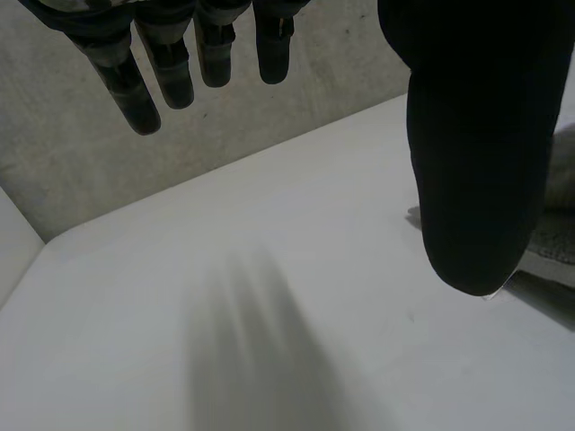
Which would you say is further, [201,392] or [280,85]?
[280,85]

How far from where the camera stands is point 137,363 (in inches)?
10.34

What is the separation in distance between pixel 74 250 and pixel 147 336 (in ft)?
0.912

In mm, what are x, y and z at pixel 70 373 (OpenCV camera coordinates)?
(-173, 123, 278)

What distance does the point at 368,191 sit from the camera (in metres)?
0.364

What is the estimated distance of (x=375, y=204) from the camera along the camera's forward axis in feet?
1.115

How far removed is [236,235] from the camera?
376mm

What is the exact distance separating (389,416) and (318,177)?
0.298 metres

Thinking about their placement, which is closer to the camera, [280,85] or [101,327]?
[101,327]

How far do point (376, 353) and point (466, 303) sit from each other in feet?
0.211

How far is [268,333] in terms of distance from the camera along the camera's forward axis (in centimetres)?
24.7

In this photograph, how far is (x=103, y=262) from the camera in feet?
1.393

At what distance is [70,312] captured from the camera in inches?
13.93

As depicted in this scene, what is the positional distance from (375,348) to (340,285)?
61mm

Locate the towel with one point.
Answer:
[561,206]

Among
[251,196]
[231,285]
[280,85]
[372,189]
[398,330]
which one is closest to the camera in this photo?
[398,330]

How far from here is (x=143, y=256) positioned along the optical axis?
0.404 meters

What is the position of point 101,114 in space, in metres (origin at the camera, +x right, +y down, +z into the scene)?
(-0.314, -0.175, 0.588)
